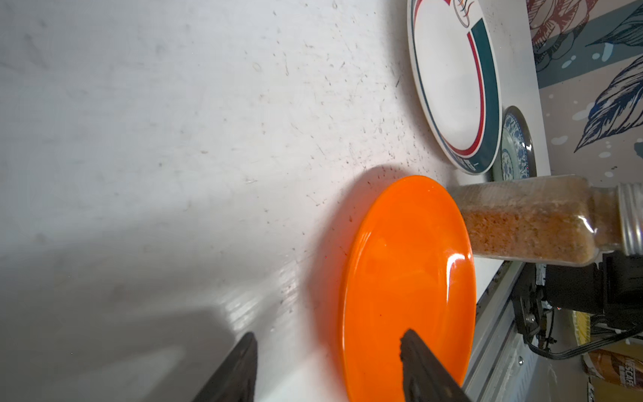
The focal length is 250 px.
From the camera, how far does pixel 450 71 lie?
0.761 ft

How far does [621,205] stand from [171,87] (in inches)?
9.48

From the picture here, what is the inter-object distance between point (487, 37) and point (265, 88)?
10.99 inches

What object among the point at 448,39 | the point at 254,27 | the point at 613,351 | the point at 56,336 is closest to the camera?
the point at 56,336

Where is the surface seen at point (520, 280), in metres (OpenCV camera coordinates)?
(0.260, 0.097, 0.323)

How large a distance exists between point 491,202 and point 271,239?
0.572 ft

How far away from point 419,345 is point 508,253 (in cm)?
15.8

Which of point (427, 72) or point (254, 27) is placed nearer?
point (254, 27)

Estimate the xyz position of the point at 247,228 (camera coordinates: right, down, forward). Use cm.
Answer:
(-3.1, 1.1, 10.9)

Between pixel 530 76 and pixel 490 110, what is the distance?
11.72 inches

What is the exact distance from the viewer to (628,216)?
141mm

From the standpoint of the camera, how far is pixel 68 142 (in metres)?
0.08

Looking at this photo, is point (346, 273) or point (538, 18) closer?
point (346, 273)

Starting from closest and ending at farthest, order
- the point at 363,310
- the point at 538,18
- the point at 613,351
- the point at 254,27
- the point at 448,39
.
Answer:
the point at 254,27, the point at 363,310, the point at 448,39, the point at 538,18, the point at 613,351

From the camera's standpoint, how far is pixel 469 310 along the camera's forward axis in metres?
0.19

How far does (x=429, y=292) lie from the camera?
0.605ft

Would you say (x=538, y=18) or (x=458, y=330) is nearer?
(x=458, y=330)

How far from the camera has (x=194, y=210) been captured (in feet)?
0.32

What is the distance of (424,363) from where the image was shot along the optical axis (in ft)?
0.25

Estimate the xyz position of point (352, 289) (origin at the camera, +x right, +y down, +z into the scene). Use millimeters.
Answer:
(17, 44, 134)

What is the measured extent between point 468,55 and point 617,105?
453 mm

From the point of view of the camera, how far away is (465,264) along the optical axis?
7.65 inches

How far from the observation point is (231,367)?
7.5 centimetres
